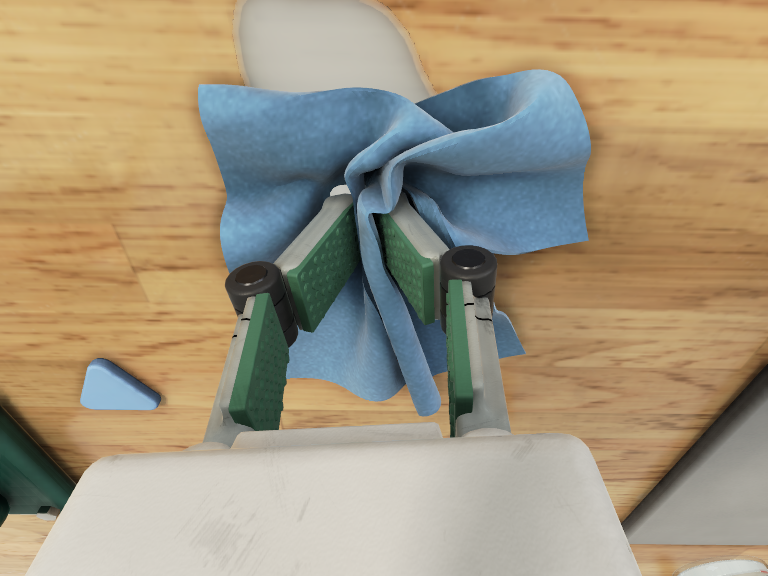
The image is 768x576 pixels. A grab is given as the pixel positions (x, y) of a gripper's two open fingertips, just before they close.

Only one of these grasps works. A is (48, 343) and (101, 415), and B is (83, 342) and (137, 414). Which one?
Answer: B

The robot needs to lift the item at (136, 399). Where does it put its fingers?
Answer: [[64, 362], [180, 407]]

